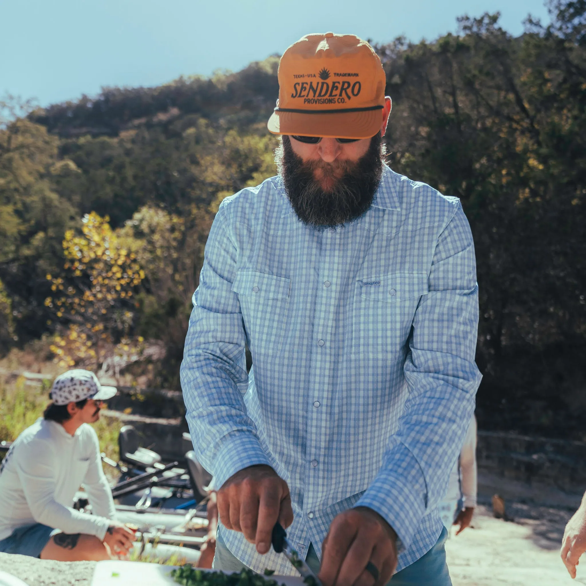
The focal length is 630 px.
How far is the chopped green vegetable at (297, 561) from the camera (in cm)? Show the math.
Edges: (293, 549), (301, 572)
Real span ≈ 4.6 cm
Span in pixels = √((301 - 293)² + (572 - 549)²) = 24 px
Distance = focal length × real span / span in pixels = 630 × 4.6 / 24 = 120.8 cm
